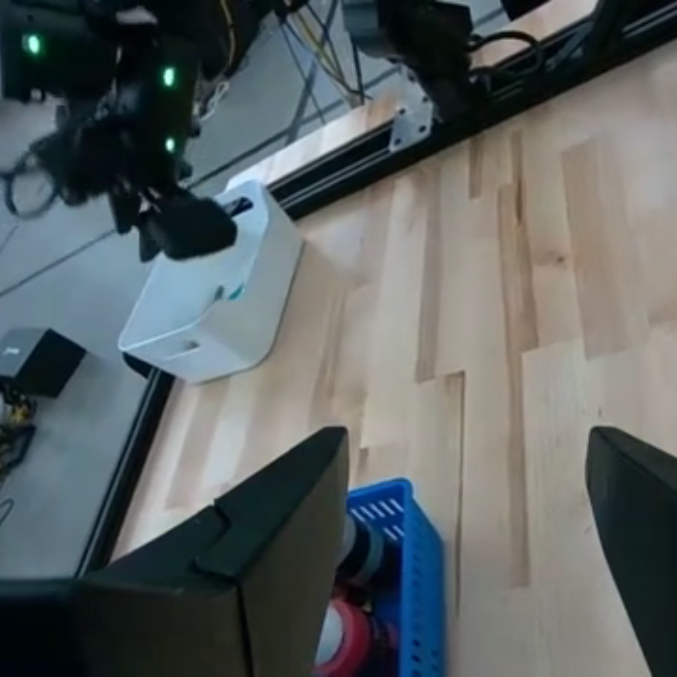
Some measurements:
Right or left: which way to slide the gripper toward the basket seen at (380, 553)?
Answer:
Should be left.
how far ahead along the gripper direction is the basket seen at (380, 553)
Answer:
Something like 18.6 centimetres.
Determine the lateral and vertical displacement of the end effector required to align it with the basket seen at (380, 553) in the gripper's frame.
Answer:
Shift 3.0 centimetres left and 17.3 centimetres down.
